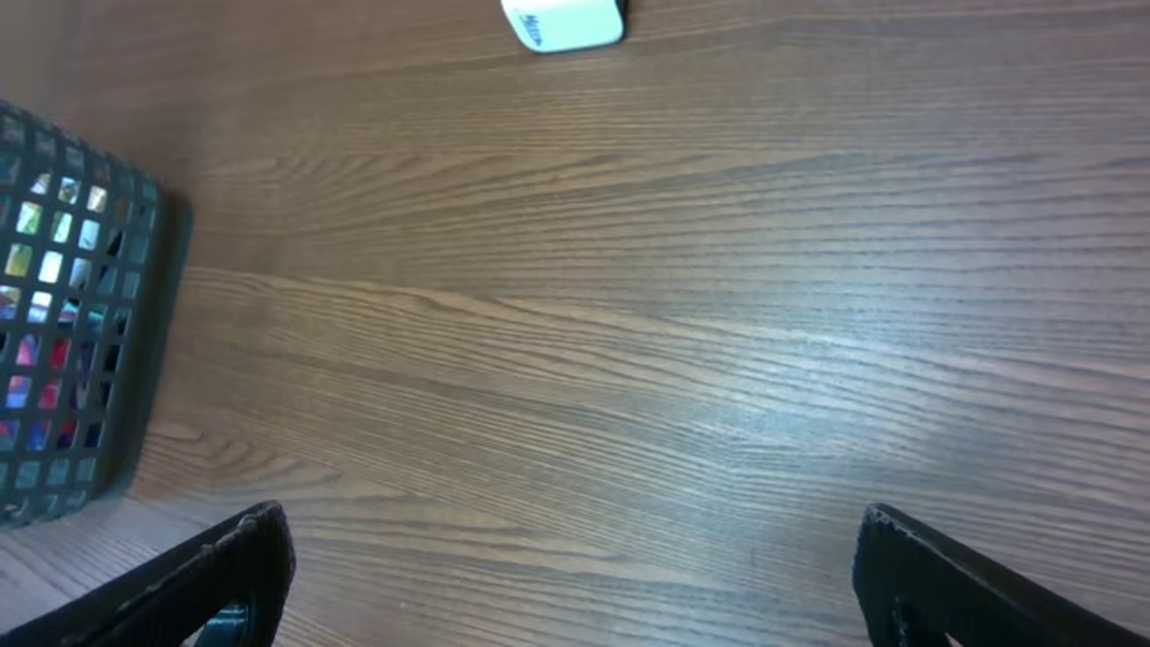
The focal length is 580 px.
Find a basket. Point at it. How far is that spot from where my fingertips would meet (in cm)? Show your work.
Where the fingertips would meet: at (568, 534), depth ≈ 9.5 cm
Basket: at (94, 227), depth ≈ 53.1 cm
Forward = object depth − fingertip depth = 53.1 − 9.5 = 43.6 cm
Right of the fingertips ≈ -43.7 cm
Down from the fingertips ≈ -12.1 cm
Total distance = √(forward² + right² + down²) = √(43.6² + (-43.7)² + (-12.1)²) = 62.9 cm
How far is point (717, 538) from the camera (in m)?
0.365
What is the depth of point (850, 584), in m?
0.333
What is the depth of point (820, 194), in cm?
38.1
